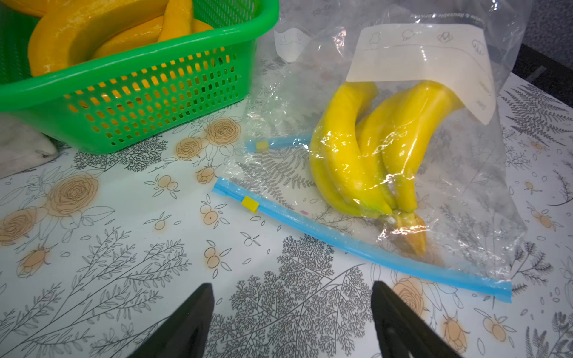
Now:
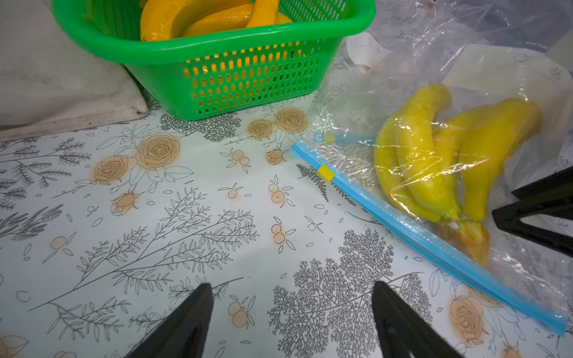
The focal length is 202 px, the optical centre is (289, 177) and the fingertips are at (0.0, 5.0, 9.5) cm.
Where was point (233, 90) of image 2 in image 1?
[151, 111]
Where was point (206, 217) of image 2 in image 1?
[130, 257]
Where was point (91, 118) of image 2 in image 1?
out of view
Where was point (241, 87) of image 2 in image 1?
[160, 107]
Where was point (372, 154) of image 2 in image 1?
[308, 153]
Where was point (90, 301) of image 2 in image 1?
out of view
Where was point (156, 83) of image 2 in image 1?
[48, 124]
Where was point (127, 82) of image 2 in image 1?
[22, 125]
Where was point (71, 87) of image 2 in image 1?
out of view
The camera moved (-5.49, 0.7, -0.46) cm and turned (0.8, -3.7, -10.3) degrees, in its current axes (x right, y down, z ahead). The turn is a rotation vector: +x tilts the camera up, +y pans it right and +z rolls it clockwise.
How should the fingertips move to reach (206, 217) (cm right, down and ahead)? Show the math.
Match in image 1: (130, 257)
Lens distortion: small
Without the rotation = (130, 257) rotated by (-0.8, 3.7, 10.3) degrees = (138, 229)
Disparity in x = 138 - 206 = -68 px
Pixels from centre = 138 - 289 = -151 px
Depth = (focal length * move right - pixels from centre * move ahead) / disparity = (202 * (-5.49) - (-151) * (-0.46)) / (-68) = (-1108.98 - 69.46) / (-68) = -1178.44 / (-68) = 17.3 cm
Right of the camera ~ -7.2 cm
Down from the camera ~ 3.3 cm
Offset = (right, down, depth) - fingertips = (-7.2, 3.3, 17.3) - (0.0, 5.0, 9.5) = (-7.2, -1.7, 7.8) cm
Is that point where the fingertips would close? no
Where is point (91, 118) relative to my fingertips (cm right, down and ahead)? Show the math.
Match in image 1: out of view, so can't triangulate
Estimated depth ~ 20.0 cm
Right of the camera ~ -19.7 cm
Down from the camera ~ -5.5 cm
Offset = (right, down, depth) - fingertips = (-19.7, -5.5, 20.0) - (0.0, 5.0, 9.5) = (-19.7, -10.5, 10.5) cm
Is that point where the fingertips would close? no
